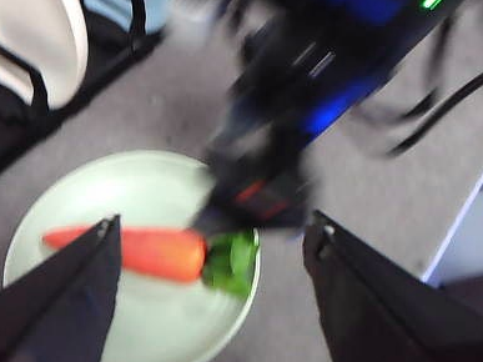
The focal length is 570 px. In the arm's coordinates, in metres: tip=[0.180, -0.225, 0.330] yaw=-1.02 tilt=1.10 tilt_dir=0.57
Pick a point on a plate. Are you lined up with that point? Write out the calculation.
Plate: pixel (170, 192)
Spot straight below the gripper: below the image
Gap right in the image ≈ -0.054 m
Gap up in the image ≈ 0.225 m
Image right, in the arm's axes = (cos(yaw), sin(yaw)) = (cos(-1.02), sin(-1.02)) = (0.523, -0.852)
Image up, in the arm's axes = (-sin(yaw), cos(yaw)) = (0.852, 0.523)
Move = gap right * image right + gap up * image up = -0.054 * (0.523, -0.852) + 0.225 * (0.852, 0.523) = (0.163, 0.164) m
New position = tip + move = (0.180, -0.225) + (0.163, 0.164) = (0.343, -0.061) m
Length of the move = sqrt(0.163^2 + 0.164^2) = 0.231 m
Lined up (within 0.02 m)? 0.231 >= 0.02, so no
